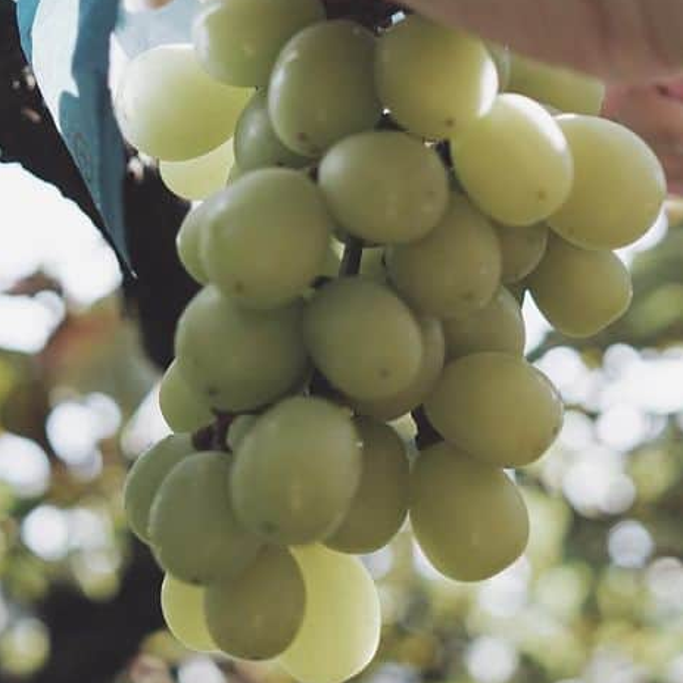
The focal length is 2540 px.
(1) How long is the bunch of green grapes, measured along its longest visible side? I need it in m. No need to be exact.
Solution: ~0.14 metres
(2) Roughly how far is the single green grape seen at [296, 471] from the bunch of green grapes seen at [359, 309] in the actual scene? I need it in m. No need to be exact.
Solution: ~0.04 metres
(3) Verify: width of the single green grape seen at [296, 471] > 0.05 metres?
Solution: no
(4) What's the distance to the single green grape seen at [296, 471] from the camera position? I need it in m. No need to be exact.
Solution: ~0.52 metres
